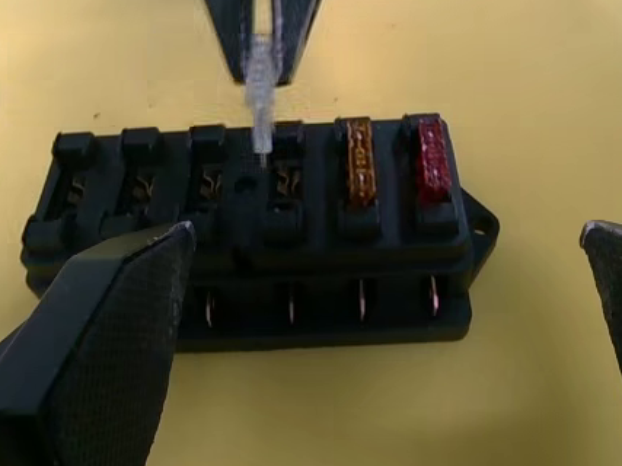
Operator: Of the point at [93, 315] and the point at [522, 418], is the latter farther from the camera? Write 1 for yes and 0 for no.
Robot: 1
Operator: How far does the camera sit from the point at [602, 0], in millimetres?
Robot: Roughly 191 mm.
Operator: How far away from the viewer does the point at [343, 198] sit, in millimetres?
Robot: Roughly 115 mm from the viewpoint.
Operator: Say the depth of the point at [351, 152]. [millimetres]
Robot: Its depth is about 117 mm.
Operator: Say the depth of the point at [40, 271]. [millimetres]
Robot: It's 118 mm away.
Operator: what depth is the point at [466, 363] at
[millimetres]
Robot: 122 mm or so.
